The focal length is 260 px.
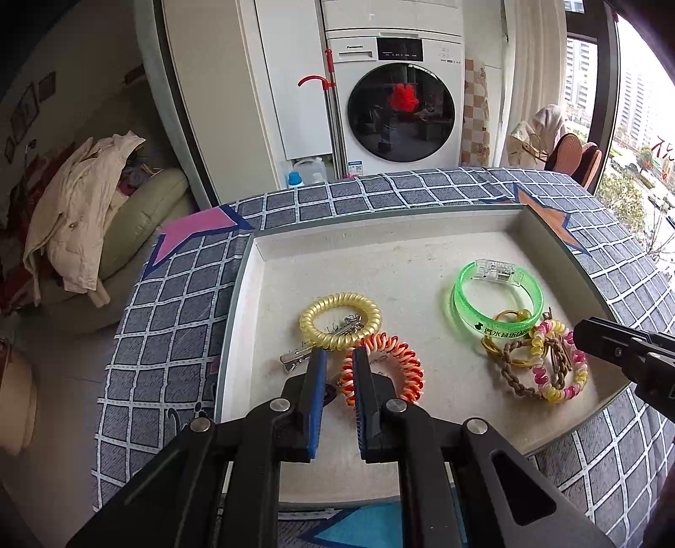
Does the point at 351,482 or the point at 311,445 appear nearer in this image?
the point at 311,445

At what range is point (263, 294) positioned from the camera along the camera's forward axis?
0.221 m

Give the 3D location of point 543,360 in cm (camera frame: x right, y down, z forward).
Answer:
(14.8, 5.3, 14.3)

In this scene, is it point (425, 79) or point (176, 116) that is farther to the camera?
point (425, 79)

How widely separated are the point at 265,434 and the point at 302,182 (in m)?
1.177

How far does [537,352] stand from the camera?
5.07 inches

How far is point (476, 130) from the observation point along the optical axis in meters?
1.016

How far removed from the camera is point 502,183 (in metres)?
0.314

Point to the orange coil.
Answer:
(382, 369)

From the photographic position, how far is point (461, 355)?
0.162 meters

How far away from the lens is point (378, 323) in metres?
0.176

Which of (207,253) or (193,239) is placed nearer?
(207,253)

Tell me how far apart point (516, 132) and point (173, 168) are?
1.346 m

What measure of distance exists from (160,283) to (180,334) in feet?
0.328

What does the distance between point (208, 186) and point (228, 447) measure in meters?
1.056

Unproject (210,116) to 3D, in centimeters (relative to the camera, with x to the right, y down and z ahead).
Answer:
(-44.2, -58.8, 66.2)

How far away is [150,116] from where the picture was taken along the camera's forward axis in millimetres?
657

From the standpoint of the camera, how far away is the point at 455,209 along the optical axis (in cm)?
22.5
